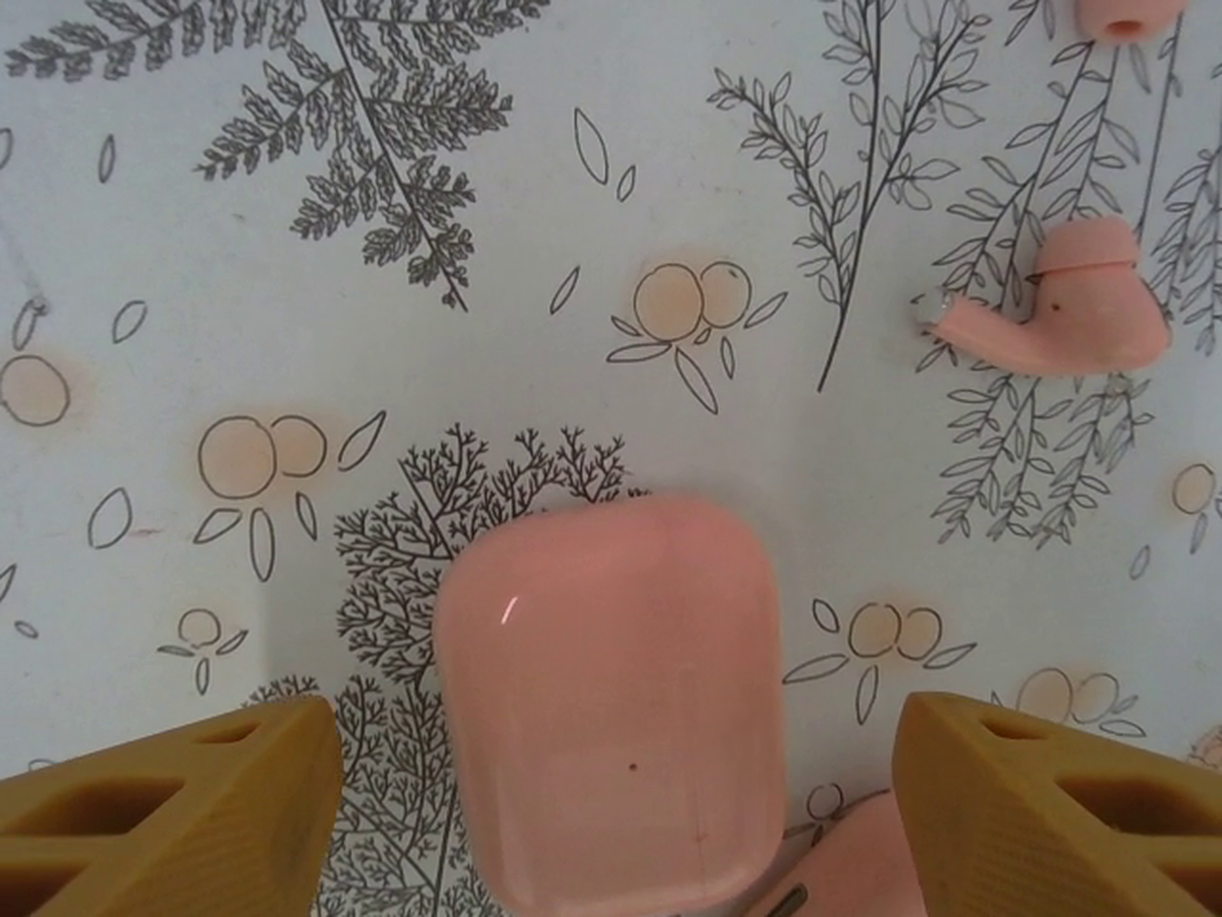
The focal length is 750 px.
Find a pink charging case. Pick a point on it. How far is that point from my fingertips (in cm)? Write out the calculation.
Where the fingertips would meet: at (617, 731), depth ≈ 9.4 cm
Pink charging case: at (608, 631), depth ≈ 9.0 cm
Ahead = object depth − fingertip depth = 9.0 − 9.4 = -0.4 cm
Right of the fingertips ≈ -0.1 cm
Down from the fingertips ≈ -1.3 cm
Distance = √(ahead² + right² + down²) = √((-0.4)² + (-0.1)² + (-1.3)²) = 1.4 cm
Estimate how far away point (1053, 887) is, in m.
0.062
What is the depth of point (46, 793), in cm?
6.8
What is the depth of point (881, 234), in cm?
10.4
